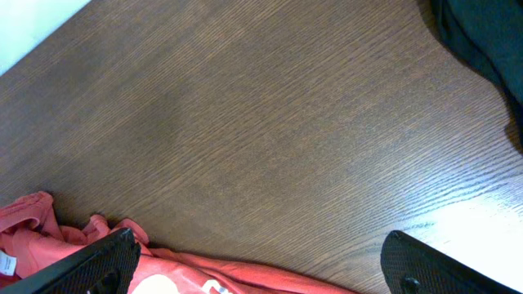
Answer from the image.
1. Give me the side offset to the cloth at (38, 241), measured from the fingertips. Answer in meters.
Should be 0.241 m to the left.
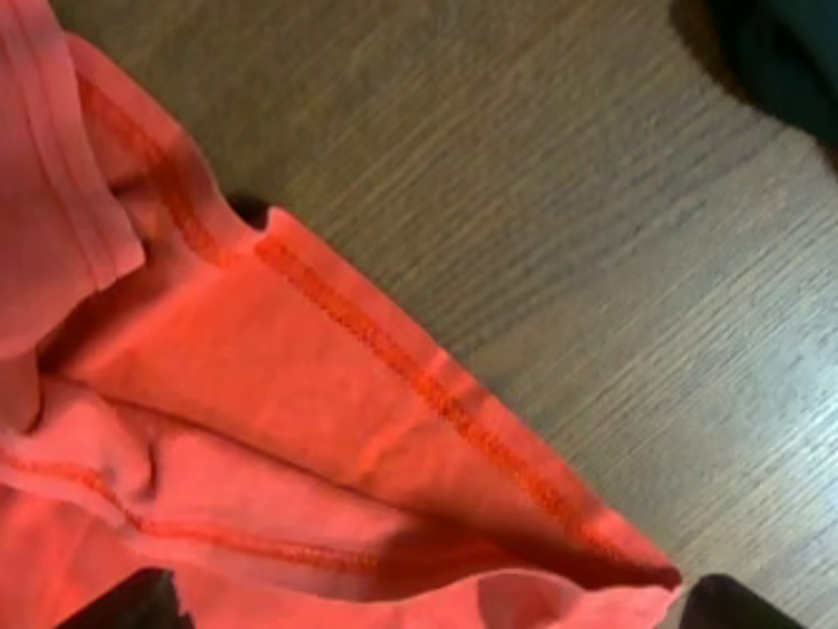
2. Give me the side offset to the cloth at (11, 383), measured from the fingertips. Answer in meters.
Should be 0.112 m to the left.
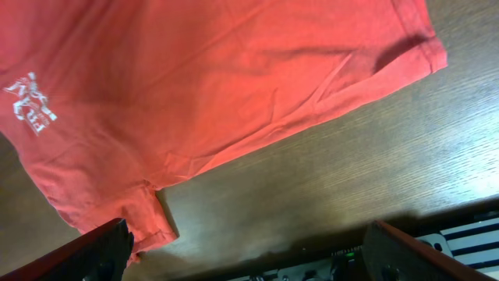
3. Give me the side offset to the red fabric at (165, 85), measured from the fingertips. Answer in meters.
Should be 0.115 m to the left.
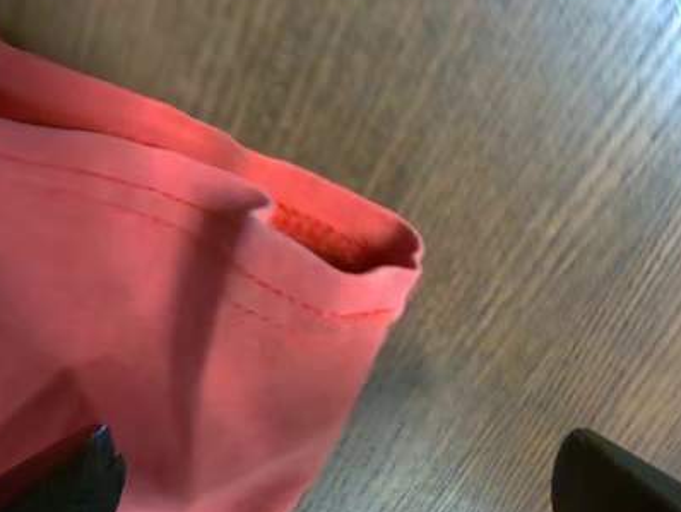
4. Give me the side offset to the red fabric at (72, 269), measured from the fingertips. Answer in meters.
Should be 0.055 m to the left.
